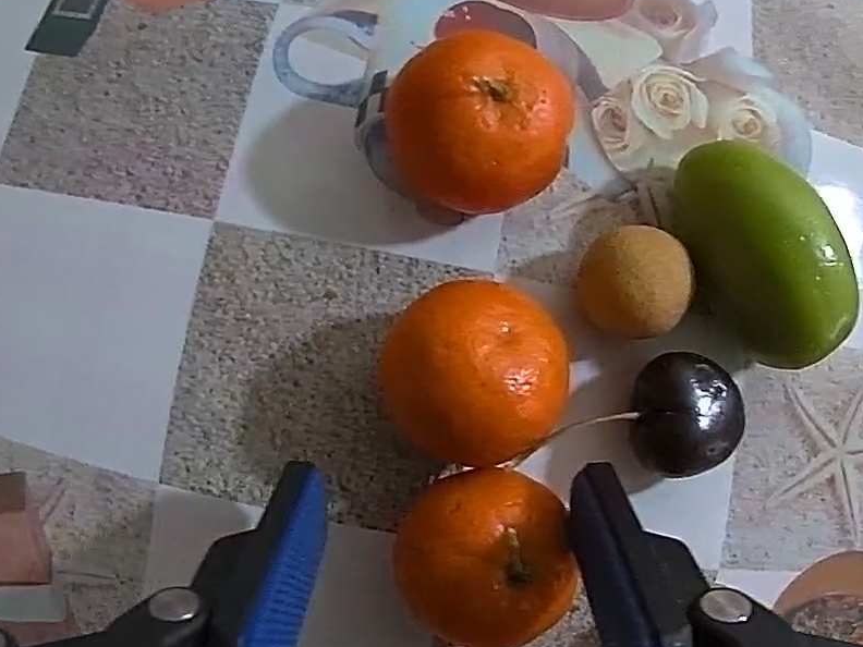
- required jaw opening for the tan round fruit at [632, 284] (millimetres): 25
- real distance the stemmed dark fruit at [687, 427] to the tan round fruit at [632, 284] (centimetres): 3
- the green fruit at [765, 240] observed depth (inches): 5
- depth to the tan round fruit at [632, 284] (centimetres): 13
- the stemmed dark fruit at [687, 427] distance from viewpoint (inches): 5
